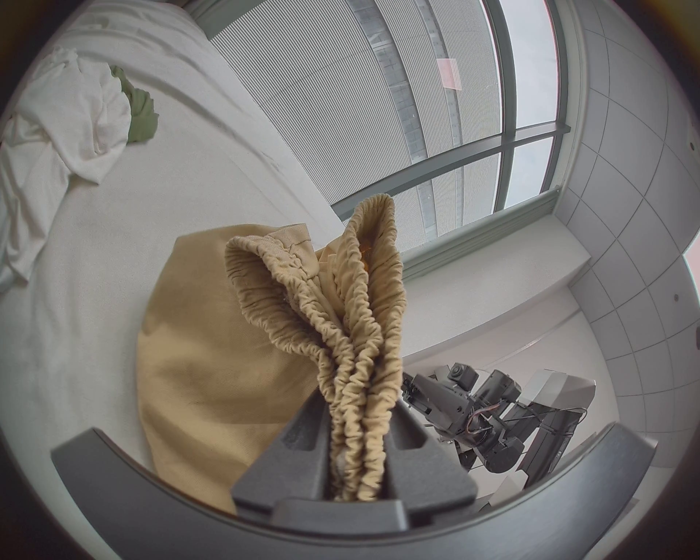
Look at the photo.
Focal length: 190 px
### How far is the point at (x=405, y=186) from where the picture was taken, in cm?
123.5

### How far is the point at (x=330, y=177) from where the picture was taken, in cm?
118.9

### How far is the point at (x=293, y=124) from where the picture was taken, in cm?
84.4

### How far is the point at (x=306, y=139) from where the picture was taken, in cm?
93.3

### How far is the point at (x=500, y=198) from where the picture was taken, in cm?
154.3

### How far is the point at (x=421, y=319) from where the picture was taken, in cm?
188.0

